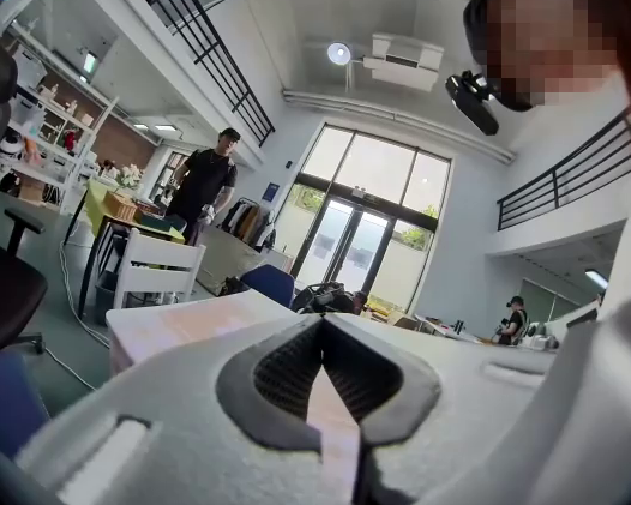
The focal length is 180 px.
Estimate how far from the lens pixel (443,77) is. Give it in meters. roughly 2.31 meters
What's the spatial distance between pixel (228,214) and pixel (470,240)? Give it in meters. roughly 5.17 meters
What's the depth to the table at (185,325)? Give it in meters. Don't guess: give NOT_FOUND if it isn't shown. roughly 0.41 meters
